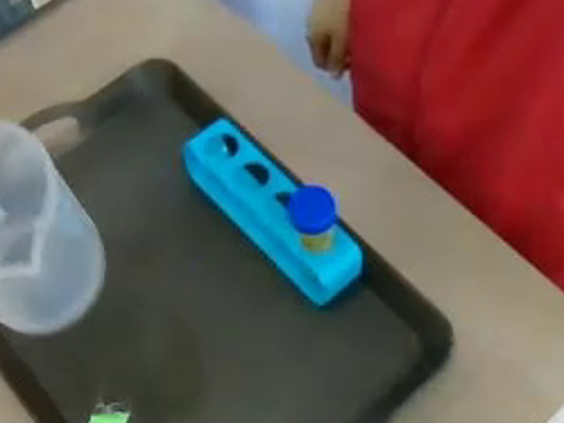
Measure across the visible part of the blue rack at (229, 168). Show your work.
Actual span ≈ 17.4 cm
Opposite edges: (197, 136), (348, 286)
Span in pixels = sqrt((348 - 197)^2 + (286 - 136)^2) = 213 px
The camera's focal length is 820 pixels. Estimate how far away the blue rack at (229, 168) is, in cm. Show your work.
Distance = focal length * actual span / span in pixels = 820 * 17.4 / 213 = 67.0 cm
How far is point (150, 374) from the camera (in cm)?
61.8
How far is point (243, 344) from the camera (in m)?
0.63
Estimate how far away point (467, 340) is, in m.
0.64
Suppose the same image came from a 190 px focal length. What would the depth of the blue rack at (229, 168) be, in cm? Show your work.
Distance = focal length * actual span / span in pixels = 190 * 17.4 / 213 = 15.5 cm
